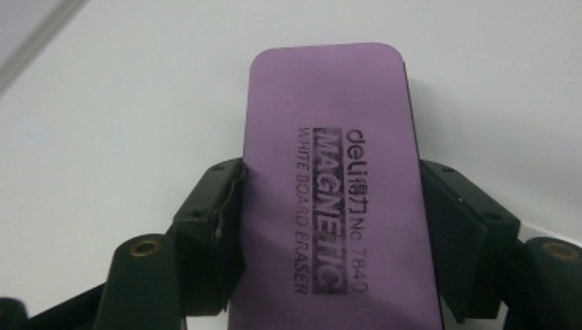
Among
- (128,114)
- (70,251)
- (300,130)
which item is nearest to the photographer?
(300,130)

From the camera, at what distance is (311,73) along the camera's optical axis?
0.10m

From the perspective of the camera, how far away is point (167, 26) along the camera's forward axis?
18.9 centimetres

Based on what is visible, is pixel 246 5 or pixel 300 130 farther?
pixel 246 5

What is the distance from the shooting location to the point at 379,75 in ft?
0.31

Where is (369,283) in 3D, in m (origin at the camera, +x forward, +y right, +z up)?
(0.076, 0.018, -0.026)

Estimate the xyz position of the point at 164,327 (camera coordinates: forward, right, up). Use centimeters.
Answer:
(4.8, -1.8, -2.3)

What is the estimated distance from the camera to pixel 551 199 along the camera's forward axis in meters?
0.11

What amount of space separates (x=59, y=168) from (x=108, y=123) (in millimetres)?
31

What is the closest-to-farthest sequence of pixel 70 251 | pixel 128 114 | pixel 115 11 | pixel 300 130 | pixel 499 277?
pixel 499 277, pixel 300 130, pixel 70 251, pixel 128 114, pixel 115 11

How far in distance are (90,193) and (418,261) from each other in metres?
0.14

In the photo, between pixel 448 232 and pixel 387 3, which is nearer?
pixel 448 232

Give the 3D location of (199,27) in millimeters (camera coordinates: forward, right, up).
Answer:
(182, -48, 73)

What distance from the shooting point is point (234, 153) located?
5.68 inches

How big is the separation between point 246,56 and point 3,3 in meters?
0.22

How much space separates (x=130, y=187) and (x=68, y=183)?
0.113 feet

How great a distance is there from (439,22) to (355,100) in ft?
0.28

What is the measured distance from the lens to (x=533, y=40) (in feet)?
0.44

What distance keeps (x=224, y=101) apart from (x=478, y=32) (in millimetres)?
112

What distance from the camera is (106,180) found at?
0.507ft

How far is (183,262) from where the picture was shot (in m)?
0.07

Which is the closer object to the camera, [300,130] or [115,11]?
[300,130]

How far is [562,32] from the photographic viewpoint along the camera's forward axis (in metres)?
0.13
